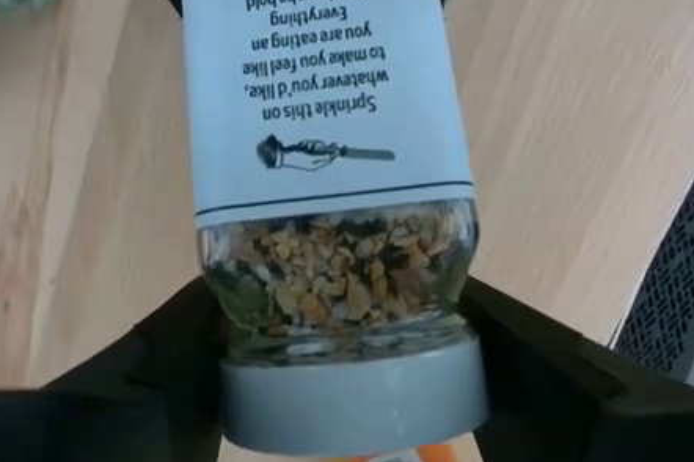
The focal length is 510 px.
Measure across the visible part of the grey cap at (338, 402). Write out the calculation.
Actual size: about 4.0 cm
Edge pixels: (223, 415), (484, 386)
Apparent size = sqrt((484 - 223)^2 + (415 - 386)^2) = 263 px
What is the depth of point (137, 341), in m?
0.07
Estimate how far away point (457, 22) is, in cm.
15.4
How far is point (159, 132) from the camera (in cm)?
15.2
